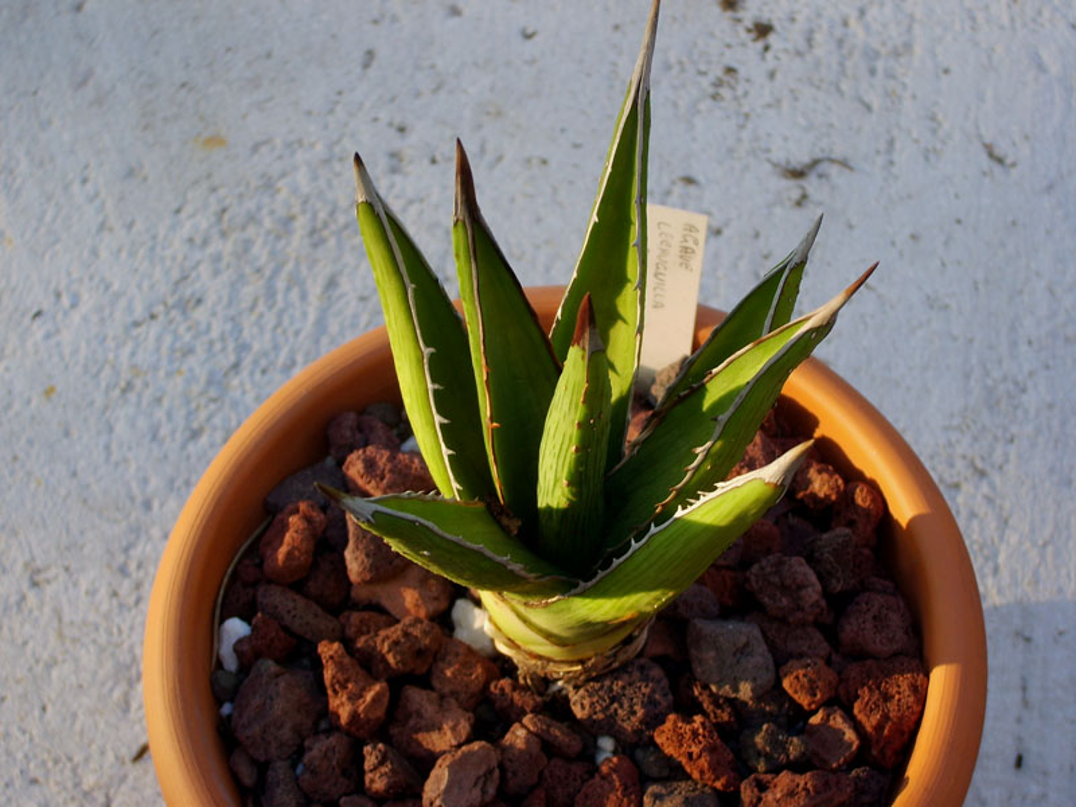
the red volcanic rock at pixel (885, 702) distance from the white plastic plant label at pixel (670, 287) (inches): 4.0
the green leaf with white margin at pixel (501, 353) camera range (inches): 11.5
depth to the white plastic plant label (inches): 14.4
